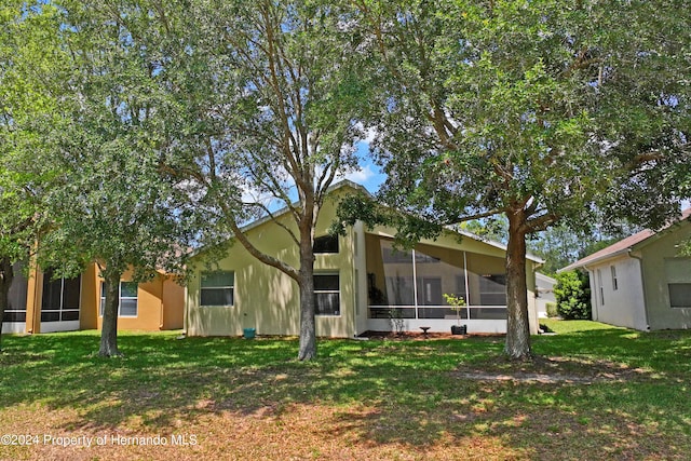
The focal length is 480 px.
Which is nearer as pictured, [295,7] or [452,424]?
[452,424]

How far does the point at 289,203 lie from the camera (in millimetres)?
12320

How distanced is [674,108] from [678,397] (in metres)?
4.60

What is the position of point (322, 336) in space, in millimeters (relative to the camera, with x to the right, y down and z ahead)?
(-833, 3797, 17375)

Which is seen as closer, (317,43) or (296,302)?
(317,43)

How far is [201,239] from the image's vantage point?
12.0 m

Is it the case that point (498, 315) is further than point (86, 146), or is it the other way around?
point (498, 315)

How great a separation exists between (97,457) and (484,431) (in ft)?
14.8

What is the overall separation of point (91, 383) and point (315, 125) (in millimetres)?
6605

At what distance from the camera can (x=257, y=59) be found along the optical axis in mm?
11172

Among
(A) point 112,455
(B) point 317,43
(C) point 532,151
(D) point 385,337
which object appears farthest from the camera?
(D) point 385,337

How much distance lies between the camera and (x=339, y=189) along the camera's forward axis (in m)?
17.5

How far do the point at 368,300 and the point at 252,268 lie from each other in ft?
15.5

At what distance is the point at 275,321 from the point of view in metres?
18.2

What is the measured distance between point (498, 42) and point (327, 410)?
6.05 metres

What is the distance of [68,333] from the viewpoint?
69.9 feet

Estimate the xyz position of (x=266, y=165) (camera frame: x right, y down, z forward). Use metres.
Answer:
(-1.88, -1.53, 11.47)

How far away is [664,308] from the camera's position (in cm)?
1684

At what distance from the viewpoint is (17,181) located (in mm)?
10609

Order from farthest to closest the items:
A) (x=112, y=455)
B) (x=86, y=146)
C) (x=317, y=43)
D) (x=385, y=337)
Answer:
(x=385, y=337), (x=317, y=43), (x=86, y=146), (x=112, y=455)

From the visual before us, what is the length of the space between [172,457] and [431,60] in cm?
744

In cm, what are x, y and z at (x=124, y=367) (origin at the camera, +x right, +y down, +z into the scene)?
(-510, 317, 1118)

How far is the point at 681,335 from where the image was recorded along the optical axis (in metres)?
15.1
